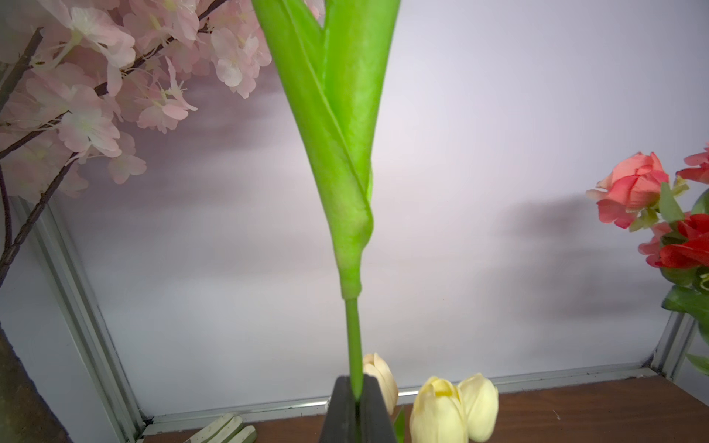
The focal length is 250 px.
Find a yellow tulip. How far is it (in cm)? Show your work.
Pixel: (437, 422)
Endpoints: (412, 409), (463, 409)
Size in the image = 463 - 412 = 51 px
Real size ≈ 3.1 cm
Distance from the camera = focal length · real size / size in the image = 250 · 3.1 / 51 = 15.2 cm
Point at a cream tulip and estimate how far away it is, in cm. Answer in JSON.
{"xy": [375, 366], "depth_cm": 20.6}
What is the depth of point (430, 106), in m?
0.383
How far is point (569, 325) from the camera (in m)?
0.526
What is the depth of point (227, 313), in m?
0.466
